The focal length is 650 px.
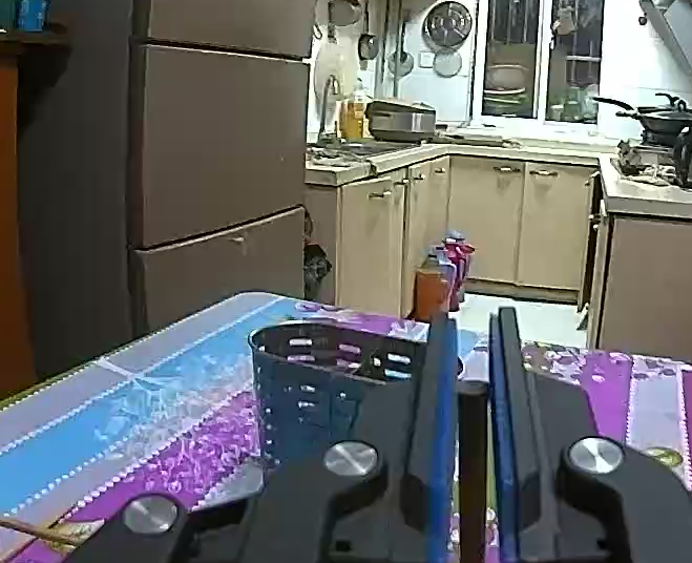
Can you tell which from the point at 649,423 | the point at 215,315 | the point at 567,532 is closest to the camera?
the point at 567,532

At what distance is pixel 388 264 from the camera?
2521 mm

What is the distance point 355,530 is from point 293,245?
4.813ft

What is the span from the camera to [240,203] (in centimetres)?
132.1

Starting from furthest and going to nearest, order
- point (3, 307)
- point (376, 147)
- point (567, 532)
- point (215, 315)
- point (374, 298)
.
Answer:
point (376, 147) → point (374, 298) → point (3, 307) → point (215, 315) → point (567, 532)

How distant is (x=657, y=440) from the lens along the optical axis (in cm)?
56.6

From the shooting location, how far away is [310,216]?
201.7 centimetres

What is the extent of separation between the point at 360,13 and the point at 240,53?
7.296 ft

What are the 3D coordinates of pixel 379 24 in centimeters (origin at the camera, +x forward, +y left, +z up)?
(344.0, -16.1, 144.1)

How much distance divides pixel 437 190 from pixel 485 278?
1.939ft

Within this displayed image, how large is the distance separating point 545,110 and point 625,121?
0.48 m

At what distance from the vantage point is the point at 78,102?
1097 millimetres

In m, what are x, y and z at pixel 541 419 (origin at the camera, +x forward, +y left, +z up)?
(0.091, -0.028, -0.021)

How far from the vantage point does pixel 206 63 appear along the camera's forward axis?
113.5 cm

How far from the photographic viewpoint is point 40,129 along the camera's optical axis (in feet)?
3.80

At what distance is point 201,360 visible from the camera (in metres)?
0.75

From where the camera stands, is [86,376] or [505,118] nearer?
[86,376]

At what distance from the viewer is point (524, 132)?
3.46m

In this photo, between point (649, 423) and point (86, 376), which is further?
point (86, 376)

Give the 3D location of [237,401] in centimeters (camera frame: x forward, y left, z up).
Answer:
(66.2, 11.5, -12.6)

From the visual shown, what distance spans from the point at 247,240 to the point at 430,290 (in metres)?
1.65

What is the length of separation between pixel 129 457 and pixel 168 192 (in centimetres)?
66.4

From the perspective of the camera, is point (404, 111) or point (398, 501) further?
point (404, 111)
